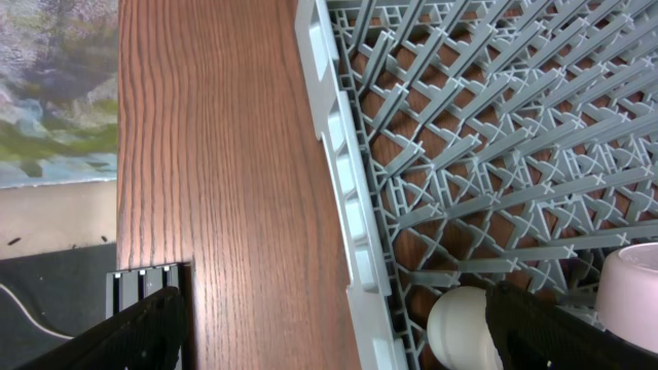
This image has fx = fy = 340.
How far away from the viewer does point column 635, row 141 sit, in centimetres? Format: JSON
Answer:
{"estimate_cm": 39.3}
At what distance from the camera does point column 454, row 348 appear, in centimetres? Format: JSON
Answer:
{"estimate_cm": 22.9}
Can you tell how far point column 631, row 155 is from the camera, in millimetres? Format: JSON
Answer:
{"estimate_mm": 383}
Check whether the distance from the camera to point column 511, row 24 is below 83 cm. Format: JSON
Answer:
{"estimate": true}
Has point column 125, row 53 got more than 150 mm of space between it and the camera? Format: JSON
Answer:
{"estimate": true}
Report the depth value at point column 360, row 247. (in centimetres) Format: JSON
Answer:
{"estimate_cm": 24.7}
